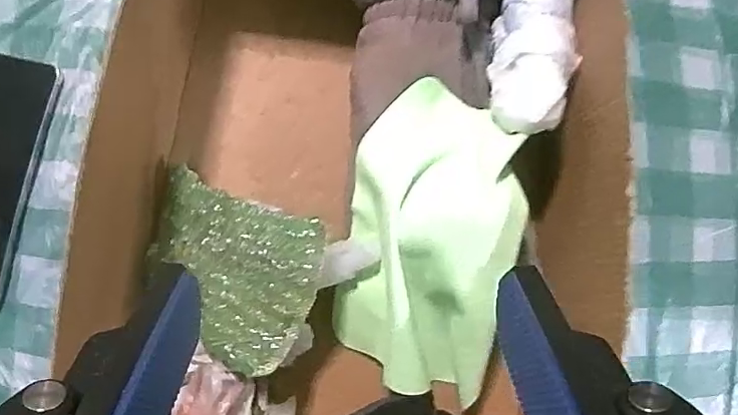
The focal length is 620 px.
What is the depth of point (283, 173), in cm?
34.9
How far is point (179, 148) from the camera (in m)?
0.350
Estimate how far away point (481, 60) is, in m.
0.322
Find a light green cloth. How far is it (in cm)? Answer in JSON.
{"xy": [439, 201], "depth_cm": 27.7}
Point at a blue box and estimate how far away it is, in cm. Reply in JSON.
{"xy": [228, 61], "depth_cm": 36.6}
